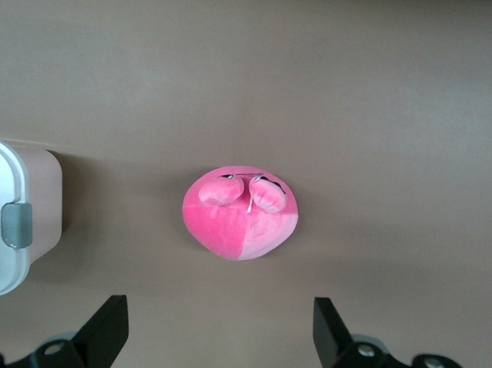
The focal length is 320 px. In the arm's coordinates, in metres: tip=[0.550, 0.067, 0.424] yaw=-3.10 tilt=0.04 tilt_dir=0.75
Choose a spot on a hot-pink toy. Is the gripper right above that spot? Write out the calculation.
Hot-pink toy: pixel (240, 209)
Going straight down, the gripper lands at: (240, 205)
Error right in the image: about -0.001 m
Error up in the image: about -0.006 m
Image right, in the arm's axes = (cos(yaw), sin(yaw)) = (cos(-3.10), sin(-3.10)) = (-0.999, -0.042)
Image up, in the arm's axes = (-sin(yaw), cos(yaw)) = (0.042, -0.999)
Move = error right * image right + error up * image up = -0.001 * (-0.999, -0.042) + (-0.006) * (0.042, -0.999) = (0.001, 0.006) m
New position = tip + move = (0.550, 0.067) + (0.001, 0.006) = (0.551, 0.073) m
Length of the move = sqrt(0.001^2 + 0.006^2) = 0.006 m
Lined up (within 0.02 m)? 0.006 < 0.02, so yes
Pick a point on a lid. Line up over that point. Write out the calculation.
Lid: pixel (6, 208)
Going straight down, the gripper lands at: (240, 205)
Error right in the image: about -0.323 m
Error up in the image: about 0.001 m
Image right, in the arm's axes = (cos(yaw), sin(yaw)) = (cos(-3.10), sin(-3.10)) = (-0.999, -0.042)
Image up, in the arm's axes = (-sin(yaw), cos(yaw)) = (0.042, -0.999)
Move = error right * image right + error up * image up = -0.323 * (-0.999, -0.042) + 0.001 * (0.042, -0.999) = (0.323, 0.013) m
New position = tip + move = (0.550, 0.067) + (0.323, 0.013) = (0.873, 0.080) m
Length of the move = sqrt(0.323^2 + 0.013^2) = 0.323 m
Lined up before moving (within 0.02 m)? 0.323 >= 0.02, so no
